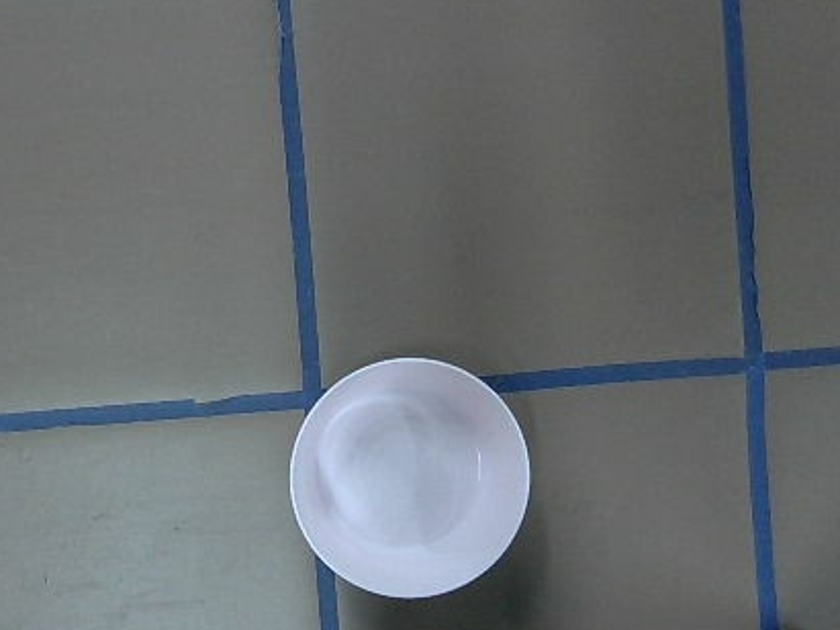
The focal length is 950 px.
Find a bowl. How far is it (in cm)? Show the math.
Pixel: (411, 473)
Edges: (409, 358), (409, 596)
Apparent span = 596 - 358 = 238 px
Actual span ~ 11.9 cm
Distance = focal length * actual span / apparent span = 950 * 11.9 / 238 = 47.5 cm
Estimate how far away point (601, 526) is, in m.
0.517
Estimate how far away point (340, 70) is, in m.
0.511
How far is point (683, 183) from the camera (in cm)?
51.4
